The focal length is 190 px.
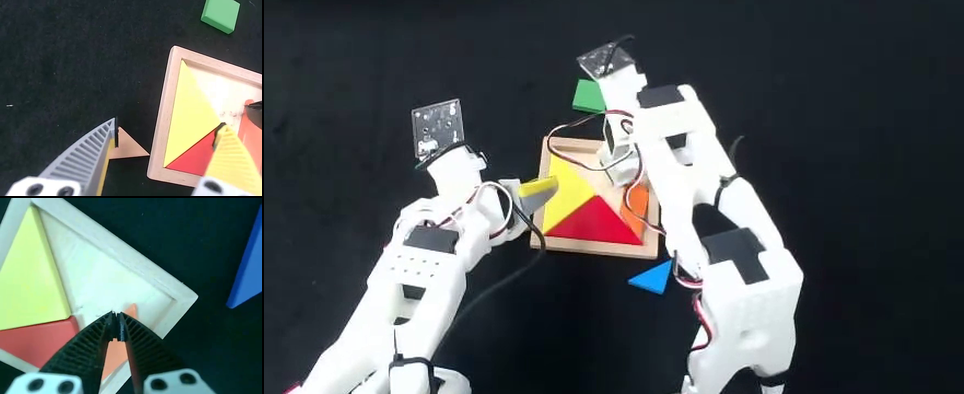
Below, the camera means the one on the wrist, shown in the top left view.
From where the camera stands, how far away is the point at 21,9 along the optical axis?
0.509 ft

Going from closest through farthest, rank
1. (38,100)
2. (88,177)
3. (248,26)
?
1. (88,177)
2. (38,100)
3. (248,26)

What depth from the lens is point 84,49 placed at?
0.529 ft

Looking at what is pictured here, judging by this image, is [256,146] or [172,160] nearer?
[172,160]

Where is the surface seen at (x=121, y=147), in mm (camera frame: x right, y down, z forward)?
(-4, 43, 153)

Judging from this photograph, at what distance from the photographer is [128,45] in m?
0.170

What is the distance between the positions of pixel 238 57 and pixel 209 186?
0.165 metres

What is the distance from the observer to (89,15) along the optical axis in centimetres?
16.7

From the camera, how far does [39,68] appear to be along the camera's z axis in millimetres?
152

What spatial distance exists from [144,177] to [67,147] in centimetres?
6.8

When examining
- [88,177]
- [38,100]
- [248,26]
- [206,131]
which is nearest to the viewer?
[88,177]

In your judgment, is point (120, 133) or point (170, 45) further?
point (170, 45)

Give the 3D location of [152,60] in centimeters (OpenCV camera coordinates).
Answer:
(2.4, -3.2, 17.3)

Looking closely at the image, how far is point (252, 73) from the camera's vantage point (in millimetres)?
192

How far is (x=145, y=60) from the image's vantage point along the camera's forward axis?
172mm

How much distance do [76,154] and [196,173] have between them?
0.114 m

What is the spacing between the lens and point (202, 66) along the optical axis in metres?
0.181

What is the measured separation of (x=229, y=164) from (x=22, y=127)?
139 millimetres

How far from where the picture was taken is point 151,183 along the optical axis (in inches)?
6.14

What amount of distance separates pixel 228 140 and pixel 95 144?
0.246 feet

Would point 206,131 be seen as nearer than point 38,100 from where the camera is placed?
No

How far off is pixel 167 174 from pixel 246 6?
0.199 meters

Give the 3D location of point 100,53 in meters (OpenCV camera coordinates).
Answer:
(-0.023, -0.037, 0.164)
